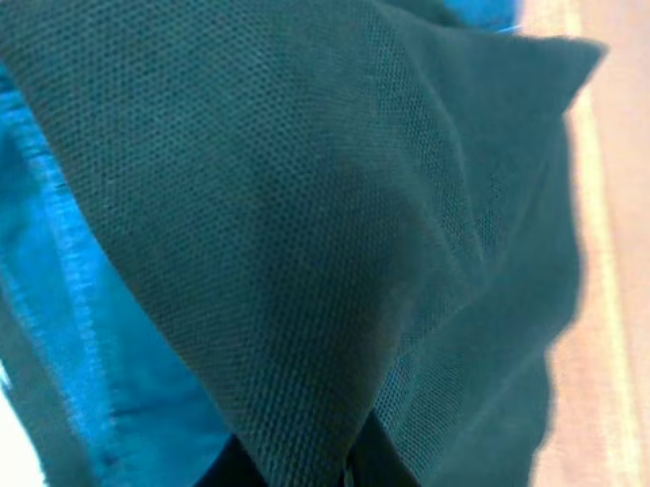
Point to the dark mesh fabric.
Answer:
(287, 203)

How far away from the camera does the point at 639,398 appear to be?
403mm

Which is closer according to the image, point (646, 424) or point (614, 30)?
point (614, 30)

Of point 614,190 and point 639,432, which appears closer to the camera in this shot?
point 614,190

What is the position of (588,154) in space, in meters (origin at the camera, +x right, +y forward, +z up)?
(0.218, 0.367, 0.073)

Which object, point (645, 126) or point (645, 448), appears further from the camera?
point (645, 448)

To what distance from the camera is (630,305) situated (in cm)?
38.2

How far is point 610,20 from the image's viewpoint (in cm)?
32.5

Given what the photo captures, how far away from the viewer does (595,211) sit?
1.232ft

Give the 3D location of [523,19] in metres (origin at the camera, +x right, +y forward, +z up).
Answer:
(0.147, 0.328, 0.167)

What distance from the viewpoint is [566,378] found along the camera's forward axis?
14.76 inches

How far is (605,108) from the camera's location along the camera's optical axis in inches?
13.73

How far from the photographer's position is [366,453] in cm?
6.3

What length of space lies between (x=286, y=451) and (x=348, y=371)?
0.02m

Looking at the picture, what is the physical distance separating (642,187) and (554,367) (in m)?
0.16

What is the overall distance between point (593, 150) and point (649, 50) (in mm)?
82

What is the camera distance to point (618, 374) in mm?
399

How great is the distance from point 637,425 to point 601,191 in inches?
8.85
